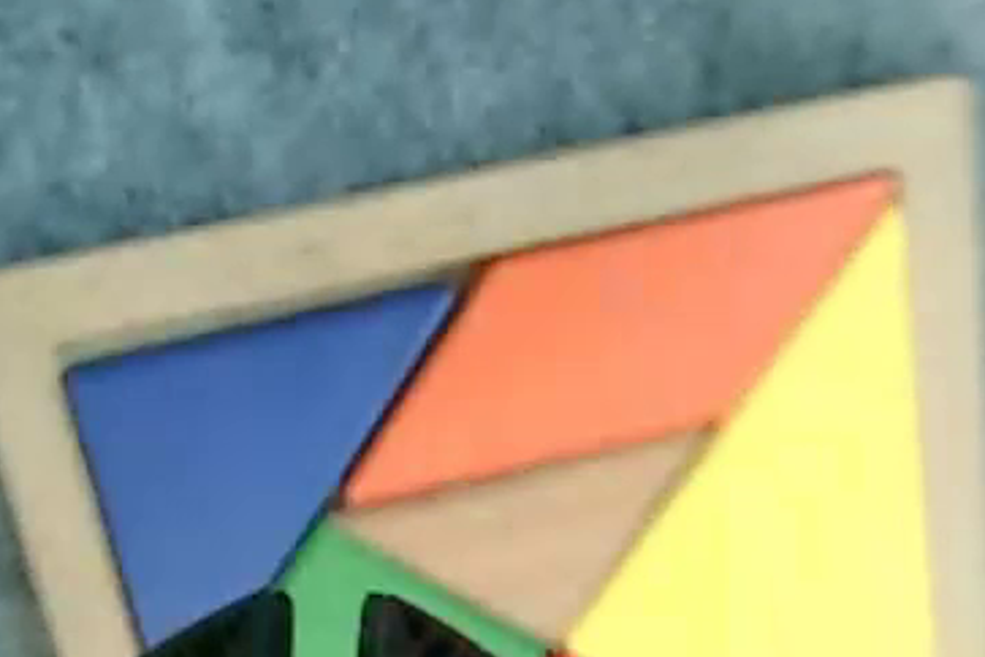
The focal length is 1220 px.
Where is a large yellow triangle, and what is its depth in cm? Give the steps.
Pixel: (763, 609)
Endpoints: (624, 560), (924, 538)
Apparent size = sqrt((924 - 624)^2 + (560 - 538)^2) = 301 px
Physical size: about 3.9 cm
Depth = focal length * physical size / apparent size = 1220 * 3.9 / 301 = 15.8 cm
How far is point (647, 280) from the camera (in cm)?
14.4
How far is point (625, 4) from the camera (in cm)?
14.3
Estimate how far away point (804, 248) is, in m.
0.144
